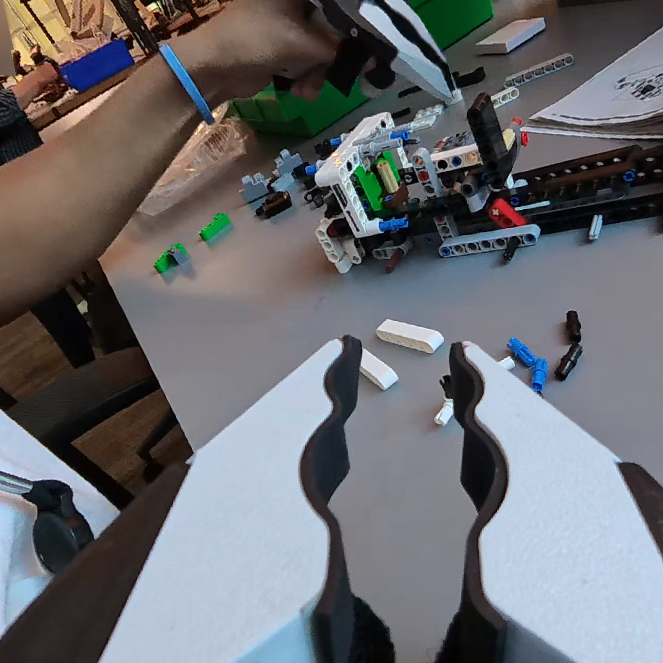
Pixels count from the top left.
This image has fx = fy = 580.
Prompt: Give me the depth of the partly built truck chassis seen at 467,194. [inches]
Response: Its depth is about 12 inches.

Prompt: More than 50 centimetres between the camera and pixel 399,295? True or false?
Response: False

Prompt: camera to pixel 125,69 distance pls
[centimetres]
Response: Depth: 273 centimetres.

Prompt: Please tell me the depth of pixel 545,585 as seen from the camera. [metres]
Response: 0.07 metres.

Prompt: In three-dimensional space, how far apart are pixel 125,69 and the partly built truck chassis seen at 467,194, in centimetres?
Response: About 277 centimetres.

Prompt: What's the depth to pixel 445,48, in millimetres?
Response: Roughly 679 millimetres from the viewpoint.

